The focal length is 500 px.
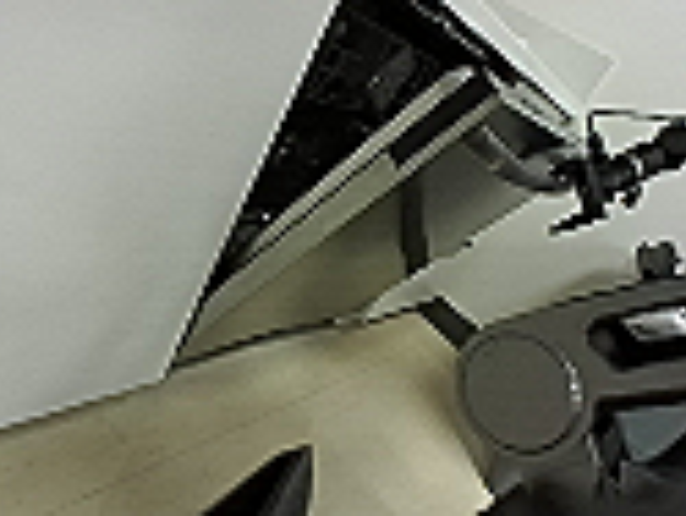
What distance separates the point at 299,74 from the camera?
0.556 meters

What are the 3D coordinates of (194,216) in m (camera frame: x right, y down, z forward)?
(-0.178, -0.050, 0.618)

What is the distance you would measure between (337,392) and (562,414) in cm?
91.0

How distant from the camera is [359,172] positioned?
0.643m

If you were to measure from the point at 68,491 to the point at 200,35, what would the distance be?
70.7cm

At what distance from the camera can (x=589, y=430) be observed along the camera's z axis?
37.1 centimetres

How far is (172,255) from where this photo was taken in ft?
2.137

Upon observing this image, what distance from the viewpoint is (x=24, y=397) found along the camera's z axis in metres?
0.670

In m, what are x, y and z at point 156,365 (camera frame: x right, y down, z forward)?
(-0.270, 0.156, 0.747)

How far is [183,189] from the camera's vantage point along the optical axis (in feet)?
1.913

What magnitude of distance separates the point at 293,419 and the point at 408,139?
75.3 centimetres

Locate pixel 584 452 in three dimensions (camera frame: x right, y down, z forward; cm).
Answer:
(17.5, 14.2, 34.6)

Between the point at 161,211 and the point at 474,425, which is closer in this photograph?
the point at 474,425

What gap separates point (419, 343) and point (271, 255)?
104.7cm

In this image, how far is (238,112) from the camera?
553 millimetres

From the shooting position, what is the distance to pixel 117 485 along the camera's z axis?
2.715ft

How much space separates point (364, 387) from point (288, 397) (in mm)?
254

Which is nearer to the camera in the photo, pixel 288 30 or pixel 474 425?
pixel 474 425

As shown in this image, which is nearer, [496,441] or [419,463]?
[496,441]

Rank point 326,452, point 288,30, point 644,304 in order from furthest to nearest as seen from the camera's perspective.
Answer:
point 326,452 > point 288,30 > point 644,304

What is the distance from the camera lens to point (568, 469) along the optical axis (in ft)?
1.099

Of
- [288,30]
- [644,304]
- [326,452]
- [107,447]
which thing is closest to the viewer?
[644,304]
